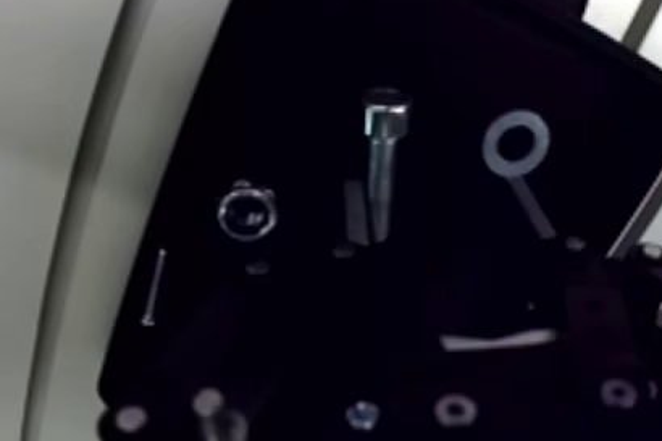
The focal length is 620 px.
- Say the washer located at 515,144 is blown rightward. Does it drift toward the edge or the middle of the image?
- the edge
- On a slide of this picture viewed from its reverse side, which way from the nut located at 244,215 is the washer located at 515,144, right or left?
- left
